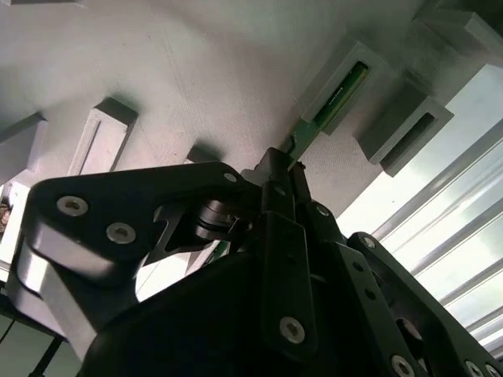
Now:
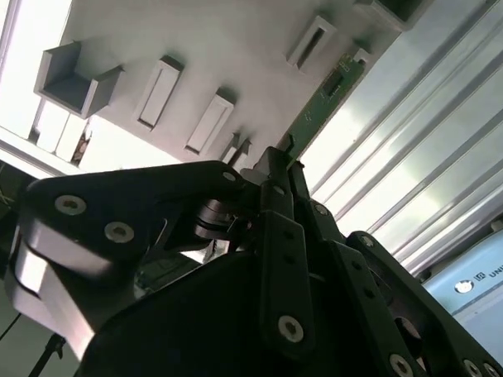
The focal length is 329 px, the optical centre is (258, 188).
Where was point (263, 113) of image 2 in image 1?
hidden
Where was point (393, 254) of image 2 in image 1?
hidden
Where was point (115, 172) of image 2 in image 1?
on the gripper
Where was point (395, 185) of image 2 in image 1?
[448, 271]
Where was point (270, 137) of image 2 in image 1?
hidden
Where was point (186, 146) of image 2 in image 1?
hidden
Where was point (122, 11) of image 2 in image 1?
[30, 28]
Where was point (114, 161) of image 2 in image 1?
hidden
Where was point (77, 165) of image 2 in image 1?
[0, 241]
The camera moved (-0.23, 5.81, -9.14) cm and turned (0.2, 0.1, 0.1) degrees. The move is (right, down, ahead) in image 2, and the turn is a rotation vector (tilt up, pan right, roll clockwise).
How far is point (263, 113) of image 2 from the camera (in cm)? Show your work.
In image 1: hidden, so can't triangulate
Estimated depth ≈ 26.8 cm
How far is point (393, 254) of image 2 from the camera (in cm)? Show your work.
In image 1: hidden, so can't triangulate
Estimated depth ≈ 35.0 cm
